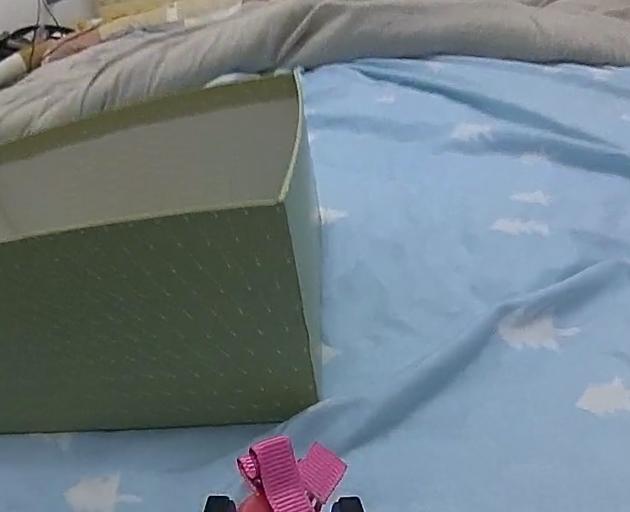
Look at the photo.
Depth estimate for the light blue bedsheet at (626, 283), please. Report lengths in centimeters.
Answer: 27.7
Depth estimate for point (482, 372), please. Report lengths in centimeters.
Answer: 23.3
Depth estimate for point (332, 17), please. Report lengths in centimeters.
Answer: 71.6
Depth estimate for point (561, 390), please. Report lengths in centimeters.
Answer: 21.9
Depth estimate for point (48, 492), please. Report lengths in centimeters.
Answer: 20.5
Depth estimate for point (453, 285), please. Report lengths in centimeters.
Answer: 28.8
